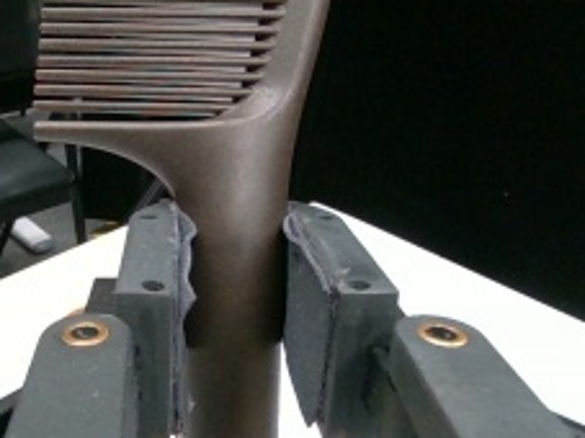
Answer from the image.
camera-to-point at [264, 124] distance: 99 millimetres.
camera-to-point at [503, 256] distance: 1073 millimetres.
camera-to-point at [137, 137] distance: 96 millimetres.
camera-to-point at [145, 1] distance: 96 millimetres.
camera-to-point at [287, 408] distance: 313 millimetres.
